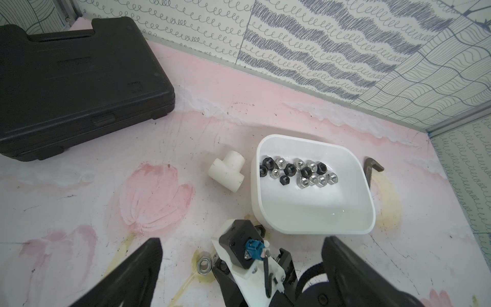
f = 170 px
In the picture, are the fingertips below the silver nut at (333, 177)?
Yes.
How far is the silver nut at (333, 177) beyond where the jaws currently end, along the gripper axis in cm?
Close to 27.1 cm.
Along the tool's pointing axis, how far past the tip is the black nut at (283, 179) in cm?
I'd say 24.0 cm.
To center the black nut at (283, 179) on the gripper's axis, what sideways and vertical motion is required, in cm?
You'd move 8.8 cm right and 13.2 cm down.
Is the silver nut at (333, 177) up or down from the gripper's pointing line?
You'd move down.
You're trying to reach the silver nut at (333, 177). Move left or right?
Should be right.
